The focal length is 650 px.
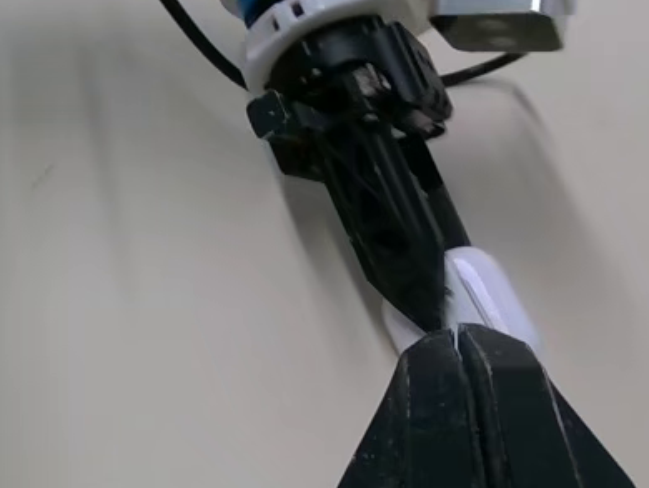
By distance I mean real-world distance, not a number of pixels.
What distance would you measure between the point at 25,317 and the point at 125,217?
0.170 feet

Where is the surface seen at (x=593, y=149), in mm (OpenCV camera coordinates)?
(129, -46, 303)

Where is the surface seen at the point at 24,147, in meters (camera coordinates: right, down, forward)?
(-0.122, -0.039, 0.284)

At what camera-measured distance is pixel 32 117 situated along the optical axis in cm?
29.3

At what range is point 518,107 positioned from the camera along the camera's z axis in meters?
0.315

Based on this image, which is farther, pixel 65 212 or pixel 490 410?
pixel 65 212

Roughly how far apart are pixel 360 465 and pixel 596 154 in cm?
27.4

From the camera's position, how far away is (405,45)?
0.218 metres

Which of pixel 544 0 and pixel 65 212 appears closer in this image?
pixel 544 0

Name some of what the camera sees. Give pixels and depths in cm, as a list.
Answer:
- case (486, 298): 19.8 cm

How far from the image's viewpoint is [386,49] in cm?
21.4

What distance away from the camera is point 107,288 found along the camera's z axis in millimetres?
246

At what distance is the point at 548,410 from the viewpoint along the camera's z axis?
0.068 meters

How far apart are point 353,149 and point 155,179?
9.9 centimetres

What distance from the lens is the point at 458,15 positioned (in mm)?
211

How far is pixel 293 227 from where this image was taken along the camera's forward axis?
0.866ft

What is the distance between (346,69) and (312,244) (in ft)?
0.242

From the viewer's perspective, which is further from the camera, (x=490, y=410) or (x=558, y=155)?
(x=558, y=155)
